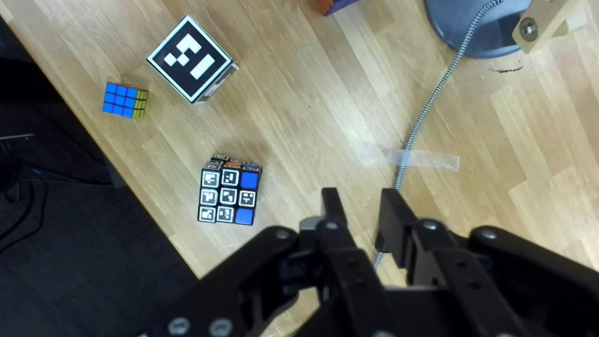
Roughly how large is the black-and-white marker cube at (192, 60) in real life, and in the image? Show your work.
True size: about 5.4 cm
Edges: (170, 84), (213, 40)
Apparent size = sqrt((213 - 170)^2 + (84 - 40)^2) = 62 px
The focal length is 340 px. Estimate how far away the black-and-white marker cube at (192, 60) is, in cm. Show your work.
Distance from the camera = focal length * true size / apparent size = 340 * 5.4 / 62 = 29.6 cm
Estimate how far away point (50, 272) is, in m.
1.159
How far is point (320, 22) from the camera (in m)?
0.356
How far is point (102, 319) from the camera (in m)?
1.207
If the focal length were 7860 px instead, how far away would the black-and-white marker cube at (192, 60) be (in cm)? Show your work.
Distance from the camera = focal length * true size / apparent size = 7860 * 5.4 / 62 = 684.6 cm
